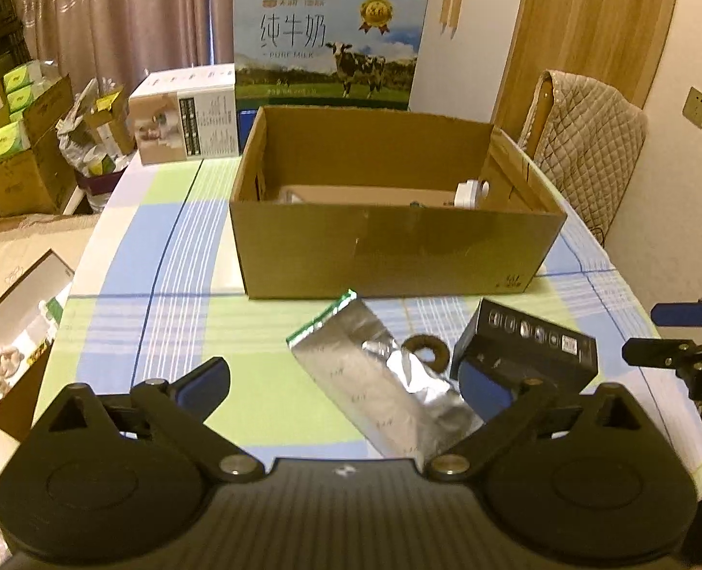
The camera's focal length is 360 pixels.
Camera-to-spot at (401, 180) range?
I'd estimate 21.7 in.
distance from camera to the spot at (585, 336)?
Its depth is about 11.6 in.
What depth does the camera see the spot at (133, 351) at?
Estimated at 13.3 in.
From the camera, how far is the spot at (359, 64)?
That's 18.9 in.
